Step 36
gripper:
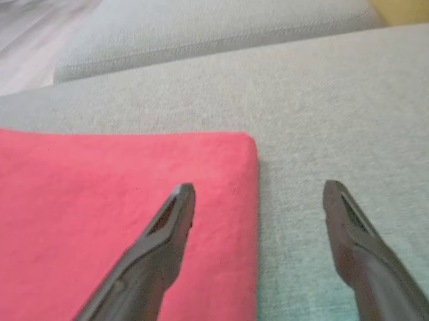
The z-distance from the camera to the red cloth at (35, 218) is 15.0 centimetres.
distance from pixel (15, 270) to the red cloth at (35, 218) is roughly 2.4 centimetres
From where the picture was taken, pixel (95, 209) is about 15.1 centimetres away.
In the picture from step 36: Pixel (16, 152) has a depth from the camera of 17.5 centimetres.
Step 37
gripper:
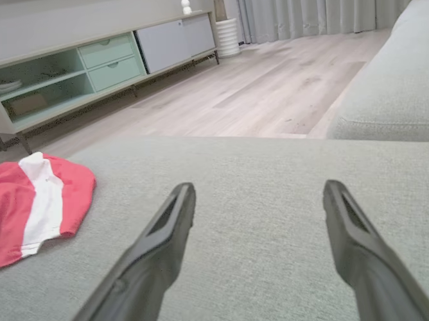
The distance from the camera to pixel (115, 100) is 266.0 centimetres.
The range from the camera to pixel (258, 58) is 302.9 centimetres.
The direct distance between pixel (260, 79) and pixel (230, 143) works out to 192.5 centimetres.
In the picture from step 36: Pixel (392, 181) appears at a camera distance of 15.4 centimetres.
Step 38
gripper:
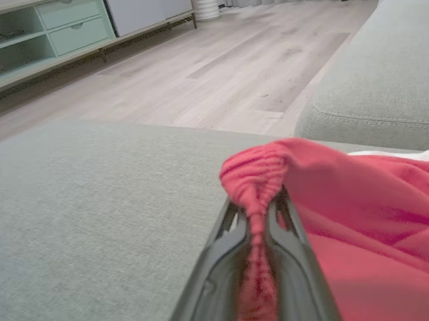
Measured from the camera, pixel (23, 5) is 179.7 centimetres away.
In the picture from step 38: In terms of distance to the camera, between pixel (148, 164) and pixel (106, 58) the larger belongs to pixel (106, 58).
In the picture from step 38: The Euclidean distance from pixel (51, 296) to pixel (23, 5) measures 203.8 centimetres.
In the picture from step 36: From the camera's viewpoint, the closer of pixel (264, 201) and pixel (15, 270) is pixel (15, 270).
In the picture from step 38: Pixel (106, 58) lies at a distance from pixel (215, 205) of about 256.6 centimetres.
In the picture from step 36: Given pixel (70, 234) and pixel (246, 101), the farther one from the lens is pixel (246, 101).
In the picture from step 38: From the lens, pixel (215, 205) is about 25.7 centimetres away.
